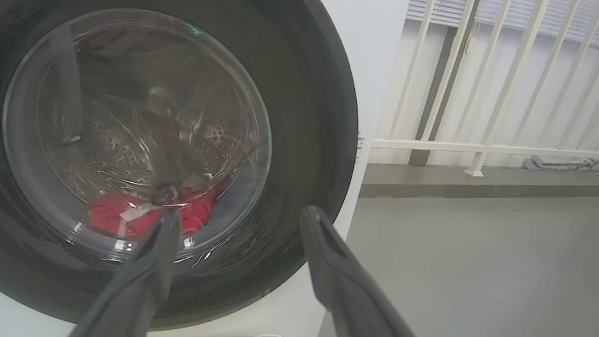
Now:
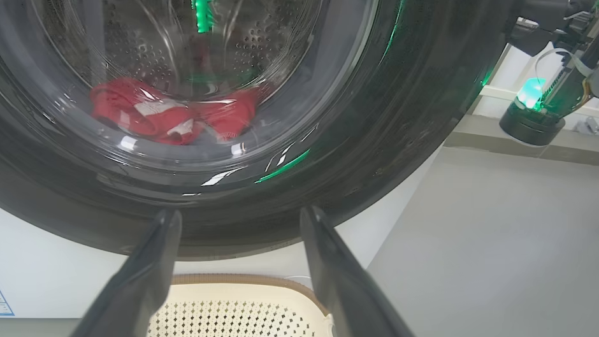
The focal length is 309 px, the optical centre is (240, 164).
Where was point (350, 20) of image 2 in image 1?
[263, 145]
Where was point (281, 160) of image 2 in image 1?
[229, 244]
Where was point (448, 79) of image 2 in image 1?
[327, 182]
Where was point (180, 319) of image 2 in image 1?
out of view
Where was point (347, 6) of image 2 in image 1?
[259, 137]
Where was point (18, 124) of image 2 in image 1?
[36, 239]
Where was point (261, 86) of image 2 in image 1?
[213, 187]
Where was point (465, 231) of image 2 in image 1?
[426, 276]
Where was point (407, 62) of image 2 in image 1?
[298, 175]
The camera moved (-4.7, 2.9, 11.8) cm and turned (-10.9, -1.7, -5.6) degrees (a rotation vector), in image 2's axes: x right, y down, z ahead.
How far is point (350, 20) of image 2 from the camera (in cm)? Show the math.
Match in image 1: (263, 145)
Lens distortion: small
With the camera's turn undone = (263, 145) rotated by (10.9, 1.7, 5.6) degrees = (278, 87)
Shift in x = 278 - 350 = -72 px
Pixels from centre = 278 - 240 = 38 px
Depth = (focal length * move right - pixels from centre * move ahead) / shift = (309 * (-4.7) - 38 * 11.8) / (-72) = (-1452.3 - 448.4) / (-72) = -1900.7 / (-72) = 26.4 cm
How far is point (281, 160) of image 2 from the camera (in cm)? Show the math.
Match in image 1: (229, 244)
Lens distortion: small
With the camera's turn undone = (229, 244) rotated by (10.9, 1.7, 5.6) degrees = (234, 183)
Shift in x = 234 - 281 = -47 px
Pixels from centre = 234 - 240 = -6 px
Depth = (focal length * move right - pixels from centre * move ahead) / shift = (309 * (-4.7) - (-6) * 11.8) / (-47) = (-1452.3 - (-70.8)) / (-47) = -1381.5 / (-47) = 29.4 cm
